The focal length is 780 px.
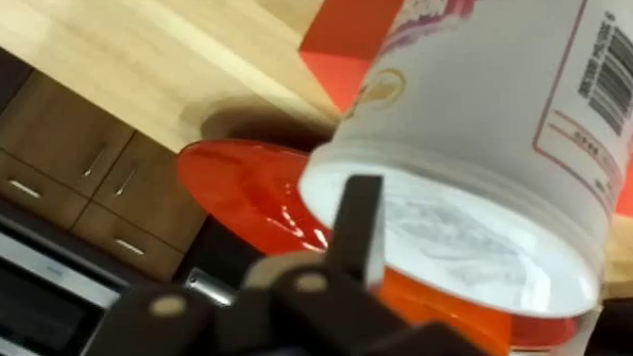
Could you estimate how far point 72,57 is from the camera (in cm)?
51.9

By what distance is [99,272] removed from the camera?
3096 mm

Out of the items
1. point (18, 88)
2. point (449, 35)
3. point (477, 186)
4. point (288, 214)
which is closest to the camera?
point (477, 186)

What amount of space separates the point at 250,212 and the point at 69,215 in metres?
2.73

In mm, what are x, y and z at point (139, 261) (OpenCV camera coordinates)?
(-683, 325, 3302)

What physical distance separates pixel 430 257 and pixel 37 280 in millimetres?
3020

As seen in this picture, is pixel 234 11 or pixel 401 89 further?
pixel 234 11

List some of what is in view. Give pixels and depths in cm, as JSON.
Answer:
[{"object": "tin", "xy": [506, 61], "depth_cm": 17.6}]

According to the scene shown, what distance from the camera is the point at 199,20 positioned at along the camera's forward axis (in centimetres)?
38.4

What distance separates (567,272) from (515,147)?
3.4cm

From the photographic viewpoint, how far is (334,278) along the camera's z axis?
11.6 centimetres

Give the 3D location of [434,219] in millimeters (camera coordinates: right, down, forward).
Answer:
(29, 10, 191)

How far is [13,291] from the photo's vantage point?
2998 millimetres

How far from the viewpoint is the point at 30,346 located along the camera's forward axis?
9.848 ft

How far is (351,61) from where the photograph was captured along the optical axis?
25.5 cm

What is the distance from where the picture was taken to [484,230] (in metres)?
0.18

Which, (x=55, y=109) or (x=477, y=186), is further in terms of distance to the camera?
(x=55, y=109)

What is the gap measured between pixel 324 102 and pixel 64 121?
2.99 meters
